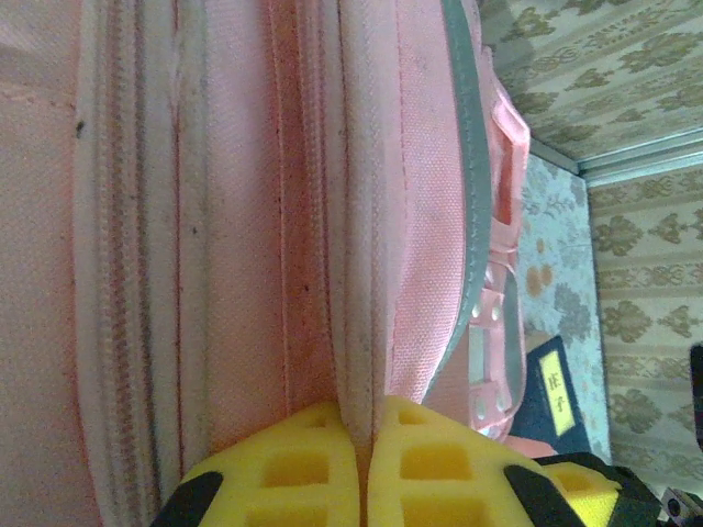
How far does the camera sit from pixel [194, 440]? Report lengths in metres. ~0.080m
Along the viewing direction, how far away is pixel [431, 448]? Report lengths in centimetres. ~7.1cm
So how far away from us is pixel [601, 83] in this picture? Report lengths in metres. ~0.472m
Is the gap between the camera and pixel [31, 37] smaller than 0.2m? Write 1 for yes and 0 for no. 1
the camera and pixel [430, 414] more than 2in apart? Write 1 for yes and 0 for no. 1
